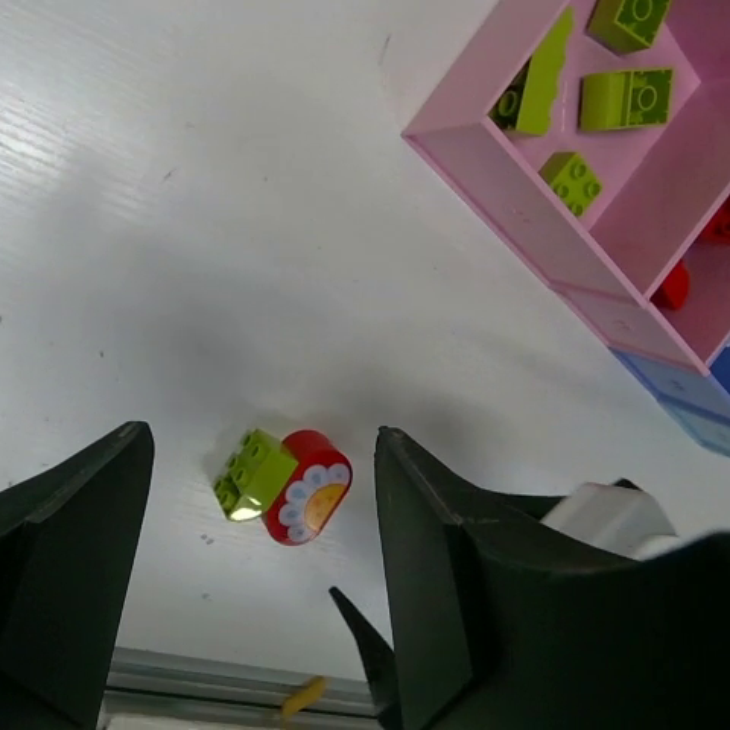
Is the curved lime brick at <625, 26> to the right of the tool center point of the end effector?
Yes
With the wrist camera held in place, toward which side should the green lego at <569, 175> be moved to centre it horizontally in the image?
left
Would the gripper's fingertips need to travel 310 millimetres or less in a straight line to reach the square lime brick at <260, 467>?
Yes
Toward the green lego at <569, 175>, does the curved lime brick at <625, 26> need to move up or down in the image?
down
